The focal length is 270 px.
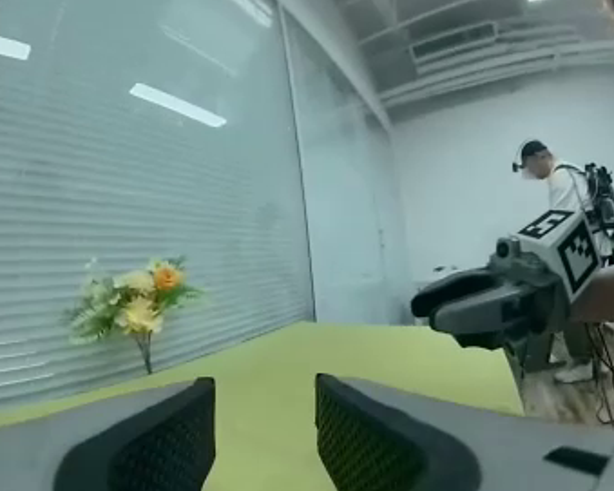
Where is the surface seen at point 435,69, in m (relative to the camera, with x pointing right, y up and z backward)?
(1.367, 1.768, -2.463)

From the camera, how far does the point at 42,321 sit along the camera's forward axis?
0.313m

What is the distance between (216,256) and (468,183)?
2882 mm

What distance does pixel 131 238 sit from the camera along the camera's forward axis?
0.476 m

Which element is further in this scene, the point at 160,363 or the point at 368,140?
the point at 368,140

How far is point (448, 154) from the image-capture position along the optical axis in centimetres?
282.6

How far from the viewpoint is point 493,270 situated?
0.282m

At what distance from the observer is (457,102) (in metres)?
2.810

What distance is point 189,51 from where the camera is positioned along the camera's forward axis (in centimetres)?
64.0

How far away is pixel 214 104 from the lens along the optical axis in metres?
0.713

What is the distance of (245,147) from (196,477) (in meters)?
0.849

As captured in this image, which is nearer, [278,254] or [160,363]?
[160,363]

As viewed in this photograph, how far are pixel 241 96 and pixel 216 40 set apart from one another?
213 millimetres

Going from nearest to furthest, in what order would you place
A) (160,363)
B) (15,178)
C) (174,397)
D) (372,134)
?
(174,397) < (15,178) < (160,363) < (372,134)

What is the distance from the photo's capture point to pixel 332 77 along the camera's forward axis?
1.661m

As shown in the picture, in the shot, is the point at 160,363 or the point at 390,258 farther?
the point at 390,258

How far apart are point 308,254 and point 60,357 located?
871mm

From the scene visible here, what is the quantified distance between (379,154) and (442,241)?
1.140m

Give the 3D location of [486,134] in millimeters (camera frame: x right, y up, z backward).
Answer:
(1954, 1161, -2650)

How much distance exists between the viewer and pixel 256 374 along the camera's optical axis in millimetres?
485

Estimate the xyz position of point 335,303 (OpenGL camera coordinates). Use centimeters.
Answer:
(13.4, -26.3, -124.1)

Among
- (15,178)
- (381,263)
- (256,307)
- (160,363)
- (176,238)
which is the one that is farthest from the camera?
(381,263)

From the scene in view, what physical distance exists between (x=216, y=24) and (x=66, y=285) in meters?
0.934
